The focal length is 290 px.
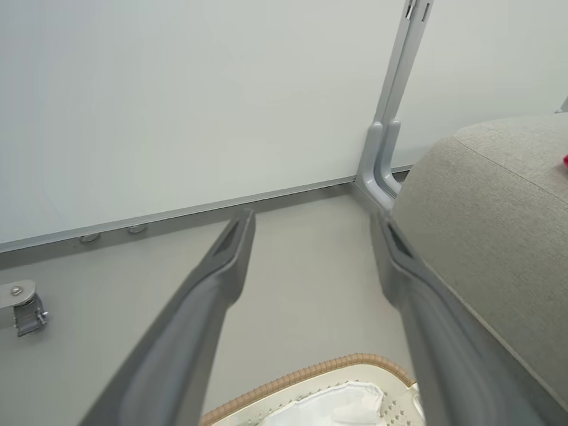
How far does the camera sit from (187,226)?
696 millimetres

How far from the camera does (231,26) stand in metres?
0.446

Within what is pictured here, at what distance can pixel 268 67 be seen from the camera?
0.510 metres

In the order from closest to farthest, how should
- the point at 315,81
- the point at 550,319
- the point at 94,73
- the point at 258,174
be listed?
the point at 550,319 < the point at 94,73 < the point at 315,81 < the point at 258,174

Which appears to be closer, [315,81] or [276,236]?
[315,81]

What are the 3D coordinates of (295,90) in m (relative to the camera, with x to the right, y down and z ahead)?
(0.024, -0.243, 0.560)

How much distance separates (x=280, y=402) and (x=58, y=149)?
1.589 feet

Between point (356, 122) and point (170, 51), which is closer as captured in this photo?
point (170, 51)

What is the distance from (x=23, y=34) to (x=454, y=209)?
2.097 ft

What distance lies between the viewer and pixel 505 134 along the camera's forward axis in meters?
0.429

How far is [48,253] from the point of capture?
0.605 m

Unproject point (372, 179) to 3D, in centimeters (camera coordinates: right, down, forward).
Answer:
(24.5, -9.3, 77.5)

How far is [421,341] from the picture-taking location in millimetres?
63

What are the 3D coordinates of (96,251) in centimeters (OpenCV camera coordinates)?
(-38.7, 7.8, 62.1)

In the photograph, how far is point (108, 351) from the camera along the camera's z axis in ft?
1.555

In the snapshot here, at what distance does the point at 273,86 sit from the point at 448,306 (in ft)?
1.778

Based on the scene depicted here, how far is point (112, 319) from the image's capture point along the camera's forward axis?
0.515m

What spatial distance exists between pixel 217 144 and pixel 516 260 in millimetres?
524

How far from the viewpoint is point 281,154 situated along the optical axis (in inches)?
25.35

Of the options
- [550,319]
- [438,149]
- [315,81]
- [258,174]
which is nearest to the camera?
[550,319]

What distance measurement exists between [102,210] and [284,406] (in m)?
0.461

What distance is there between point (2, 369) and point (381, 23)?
87.3 cm

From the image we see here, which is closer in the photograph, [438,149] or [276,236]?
[438,149]
